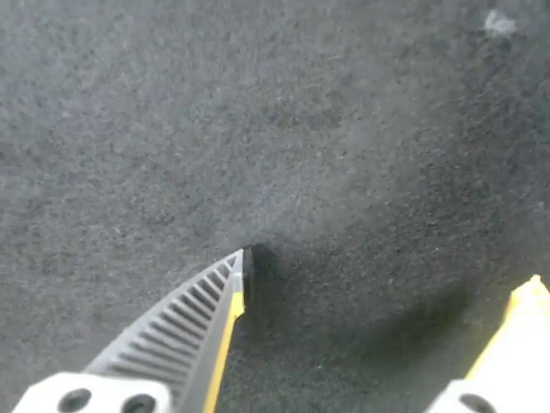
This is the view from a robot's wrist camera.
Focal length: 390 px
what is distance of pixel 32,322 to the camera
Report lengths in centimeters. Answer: 13.7 cm.
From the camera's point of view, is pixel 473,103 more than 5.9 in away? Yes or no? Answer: No.
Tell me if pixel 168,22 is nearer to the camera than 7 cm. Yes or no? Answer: No.
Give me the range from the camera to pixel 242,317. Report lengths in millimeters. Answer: 138 mm.
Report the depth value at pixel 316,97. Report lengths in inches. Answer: 4.4 in.
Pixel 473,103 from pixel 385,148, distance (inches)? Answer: 1.1 in.
